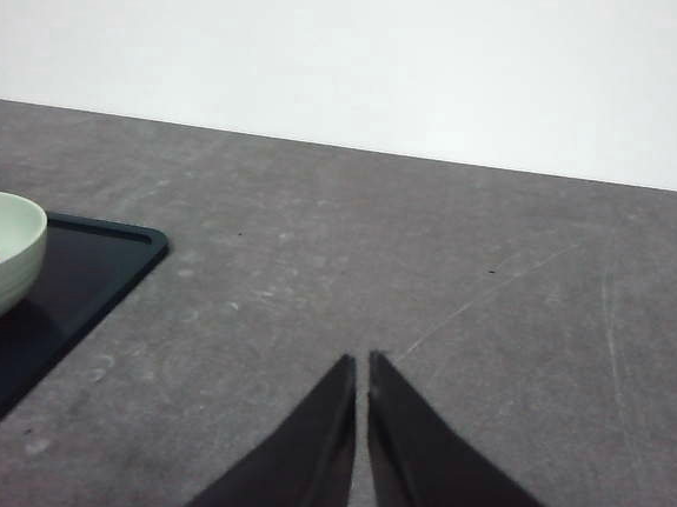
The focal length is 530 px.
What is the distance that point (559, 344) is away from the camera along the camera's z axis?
37.7 centimetres

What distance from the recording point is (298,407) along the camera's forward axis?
0.322 feet

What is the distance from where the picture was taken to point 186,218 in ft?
1.649

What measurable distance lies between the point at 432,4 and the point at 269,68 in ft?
0.724

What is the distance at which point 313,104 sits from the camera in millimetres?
706

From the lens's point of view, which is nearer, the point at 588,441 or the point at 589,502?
the point at 589,502

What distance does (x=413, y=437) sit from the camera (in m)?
0.085

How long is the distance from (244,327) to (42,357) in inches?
4.61

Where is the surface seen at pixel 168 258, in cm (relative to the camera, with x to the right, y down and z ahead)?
(-13.7, 0.4, 43.8)

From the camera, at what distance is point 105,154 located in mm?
626

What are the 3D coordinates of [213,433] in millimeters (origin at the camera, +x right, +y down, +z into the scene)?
(-66, 95, 287)

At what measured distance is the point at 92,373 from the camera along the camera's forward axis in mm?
318

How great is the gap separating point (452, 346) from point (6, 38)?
0.732 m

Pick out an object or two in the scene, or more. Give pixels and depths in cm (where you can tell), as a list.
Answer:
- tray (87, 261): 41.5 cm
- bowl (5, 252)

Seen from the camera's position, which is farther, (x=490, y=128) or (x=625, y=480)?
(x=490, y=128)

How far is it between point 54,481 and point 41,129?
55.3cm

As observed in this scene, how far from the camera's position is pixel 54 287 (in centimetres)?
38.2

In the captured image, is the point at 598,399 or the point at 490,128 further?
the point at 490,128
